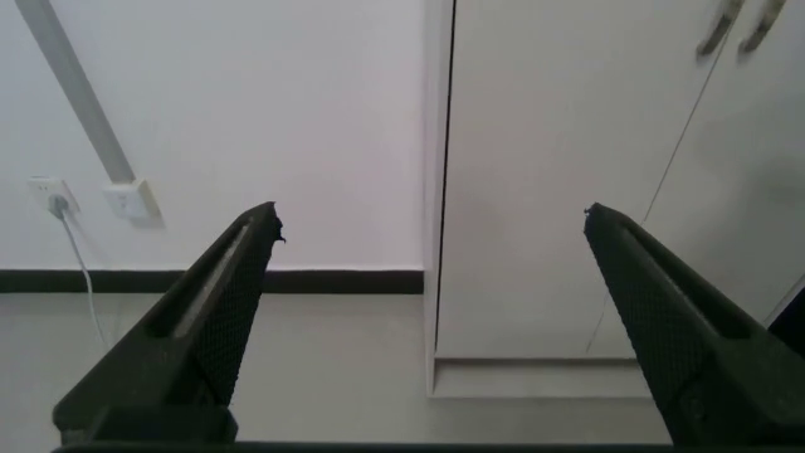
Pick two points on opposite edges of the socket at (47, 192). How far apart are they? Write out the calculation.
Physical size ≈ 6.8 cm
Edge pixels: (30, 191), (72, 195)
Size in the image = √((72 − 30)² + (195 − 191)²) = 42 px
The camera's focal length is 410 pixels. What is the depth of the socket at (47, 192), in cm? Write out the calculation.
Depth = focal length × physical size / size in the image = 410 × 6.8 / 42 = 66.4 cm
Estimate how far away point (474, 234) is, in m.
0.44
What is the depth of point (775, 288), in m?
0.49
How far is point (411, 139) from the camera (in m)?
0.62
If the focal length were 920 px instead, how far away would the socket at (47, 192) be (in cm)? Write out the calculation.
Depth = focal length × physical size / size in the image = 920 × 6.8 / 42 = 149.0 cm
